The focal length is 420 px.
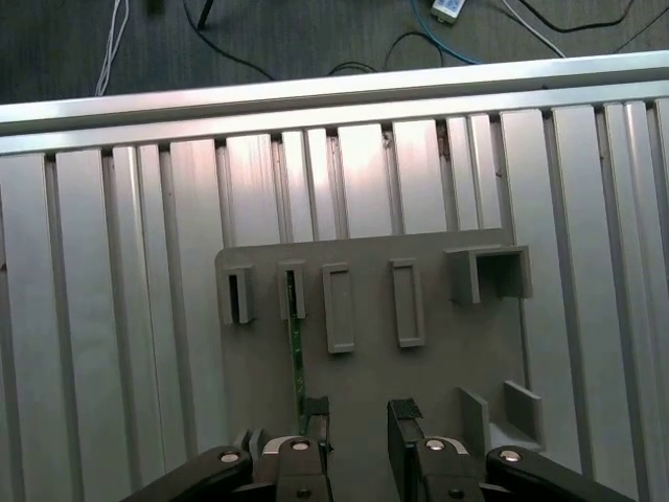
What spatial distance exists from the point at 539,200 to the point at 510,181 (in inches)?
1.00

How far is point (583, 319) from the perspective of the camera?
0.297m

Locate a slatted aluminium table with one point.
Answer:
(105, 315)

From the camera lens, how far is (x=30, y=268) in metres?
0.285

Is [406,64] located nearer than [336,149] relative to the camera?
No

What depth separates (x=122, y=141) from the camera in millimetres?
290

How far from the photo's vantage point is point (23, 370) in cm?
28.2

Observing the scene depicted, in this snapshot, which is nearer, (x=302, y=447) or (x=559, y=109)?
(x=302, y=447)

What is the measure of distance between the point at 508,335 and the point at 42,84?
136.2 centimetres

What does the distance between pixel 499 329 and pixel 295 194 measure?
0.172 metres

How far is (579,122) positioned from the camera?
0.302 metres

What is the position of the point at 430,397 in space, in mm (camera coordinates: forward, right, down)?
(284, 67, 97)

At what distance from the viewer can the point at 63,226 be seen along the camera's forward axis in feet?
0.941

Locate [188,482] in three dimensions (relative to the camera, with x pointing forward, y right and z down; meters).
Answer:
(0.093, -0.033, 0.051)

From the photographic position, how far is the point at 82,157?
0.949 feet

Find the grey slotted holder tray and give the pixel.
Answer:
(367, 388)

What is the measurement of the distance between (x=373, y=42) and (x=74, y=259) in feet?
3.565

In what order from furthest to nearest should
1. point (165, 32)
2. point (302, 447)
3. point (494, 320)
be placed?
1. point (165, 32)
2. point (494, 320)
3. point (302, 447)

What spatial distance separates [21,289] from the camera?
0.285 meters
